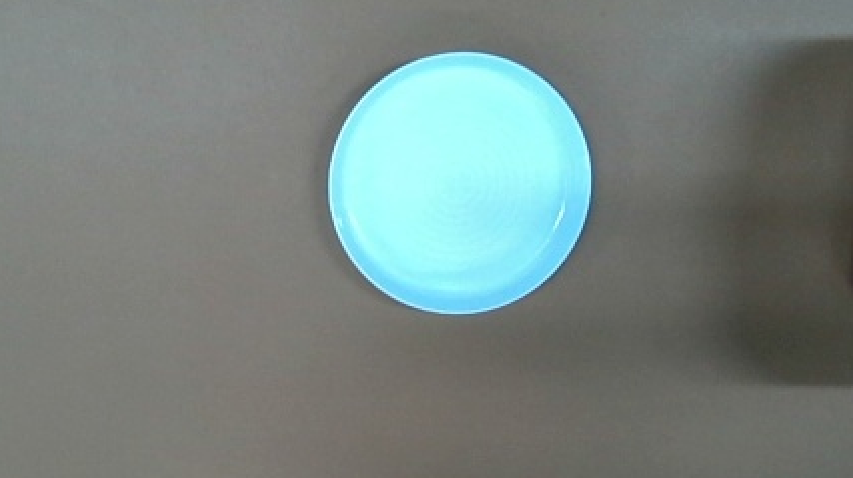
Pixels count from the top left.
The empty light-blue plate seen at column 461, row 183 is roughly 7 inches across.
